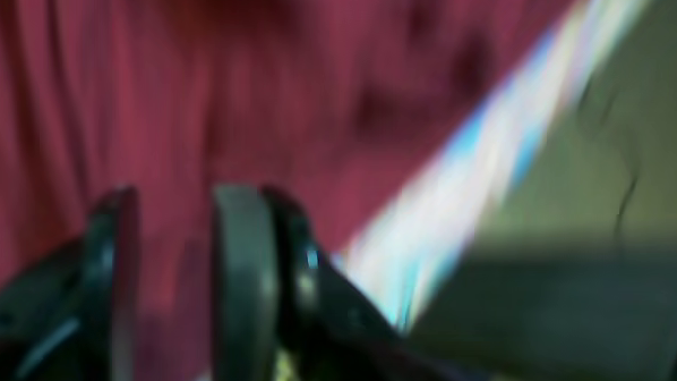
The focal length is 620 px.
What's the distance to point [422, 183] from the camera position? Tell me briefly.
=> The distance from the camera to point [422, 183] is 21.9 centimeters.
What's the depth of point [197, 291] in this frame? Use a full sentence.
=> As far as I can tell, point [197, 291] is 17.8 centimeters from the camera.
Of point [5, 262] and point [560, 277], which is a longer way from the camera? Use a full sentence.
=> Comparing point [5, 262] with point [560, 277], the object at greater depth is point [560, 277].
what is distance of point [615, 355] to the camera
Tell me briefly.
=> The distance from the camera to point [615, 355] is 27.1 centimeters.
